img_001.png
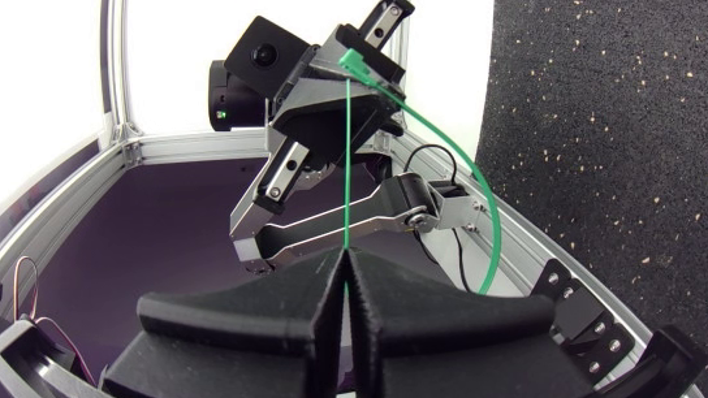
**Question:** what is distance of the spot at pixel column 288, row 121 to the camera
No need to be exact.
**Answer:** Around 15 cm.

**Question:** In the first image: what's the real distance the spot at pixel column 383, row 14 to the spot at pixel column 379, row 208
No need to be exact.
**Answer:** Around 30 cm.

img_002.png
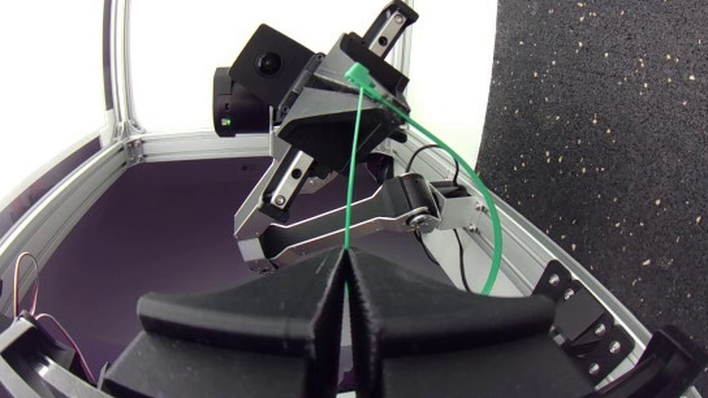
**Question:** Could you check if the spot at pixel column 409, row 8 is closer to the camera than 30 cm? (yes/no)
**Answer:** Yes.

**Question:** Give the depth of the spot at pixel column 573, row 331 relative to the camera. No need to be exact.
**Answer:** Around 21 cm.

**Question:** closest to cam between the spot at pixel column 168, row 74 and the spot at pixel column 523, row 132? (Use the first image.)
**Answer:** The spot at pixel column 523, row 132.

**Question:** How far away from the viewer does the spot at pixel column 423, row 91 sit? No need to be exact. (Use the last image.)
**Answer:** Around 65 cm.

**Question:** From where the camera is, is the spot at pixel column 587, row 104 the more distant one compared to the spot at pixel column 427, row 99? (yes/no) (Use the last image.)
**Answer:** No.

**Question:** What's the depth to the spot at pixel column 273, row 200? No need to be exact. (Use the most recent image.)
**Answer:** Around 18 cm.

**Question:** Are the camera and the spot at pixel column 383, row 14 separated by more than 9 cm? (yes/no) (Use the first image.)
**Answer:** Yes.

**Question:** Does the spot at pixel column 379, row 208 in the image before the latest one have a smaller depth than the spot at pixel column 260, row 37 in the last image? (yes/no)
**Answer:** No.

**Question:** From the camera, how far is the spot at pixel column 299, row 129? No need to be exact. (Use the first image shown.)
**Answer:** Around 15 cm.

